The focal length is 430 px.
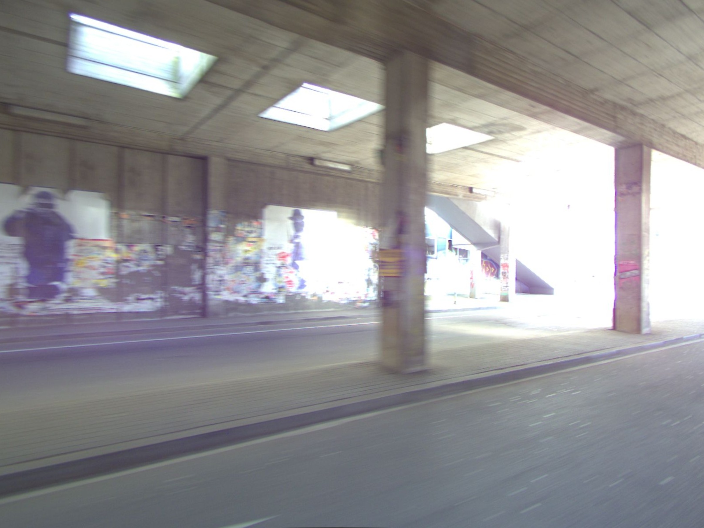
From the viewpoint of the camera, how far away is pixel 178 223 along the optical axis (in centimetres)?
1206

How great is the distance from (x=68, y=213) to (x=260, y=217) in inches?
201

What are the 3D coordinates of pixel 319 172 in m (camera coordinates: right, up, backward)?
(-1.09, 2.96, -14.53)

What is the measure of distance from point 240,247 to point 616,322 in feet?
33.0

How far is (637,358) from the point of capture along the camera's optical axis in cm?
732

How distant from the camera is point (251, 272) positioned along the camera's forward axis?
521 inches

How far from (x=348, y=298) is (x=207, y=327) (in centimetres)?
589

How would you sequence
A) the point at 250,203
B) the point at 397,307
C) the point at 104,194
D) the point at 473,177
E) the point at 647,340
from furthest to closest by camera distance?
1. the point at 473,177
2. the point at 250,203
3. the point at 104,194
4. the point at 647,340
5. the point at 397,307

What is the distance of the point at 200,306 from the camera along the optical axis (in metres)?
12.4

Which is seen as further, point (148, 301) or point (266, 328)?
point (148, 301)

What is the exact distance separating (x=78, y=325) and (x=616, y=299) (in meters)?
12.6

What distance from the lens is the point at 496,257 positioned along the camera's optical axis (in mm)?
25400

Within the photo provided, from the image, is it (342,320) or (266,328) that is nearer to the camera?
(266,328)

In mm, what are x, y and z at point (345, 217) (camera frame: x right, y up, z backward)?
(-247, 1571, -15349)

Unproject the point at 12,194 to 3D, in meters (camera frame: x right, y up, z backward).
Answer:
(-7.87, 1.54, -9.82)

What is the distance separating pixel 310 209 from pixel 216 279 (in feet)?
12.9

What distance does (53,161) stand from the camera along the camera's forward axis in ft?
33.9

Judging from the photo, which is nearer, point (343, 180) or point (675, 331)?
point (675, 331)

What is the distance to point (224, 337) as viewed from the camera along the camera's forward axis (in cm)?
884

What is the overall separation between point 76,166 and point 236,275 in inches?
194

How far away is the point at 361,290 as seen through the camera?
15.8 meters

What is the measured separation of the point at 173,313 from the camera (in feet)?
39.2

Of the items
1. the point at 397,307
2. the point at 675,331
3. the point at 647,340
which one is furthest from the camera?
the point at 675,331
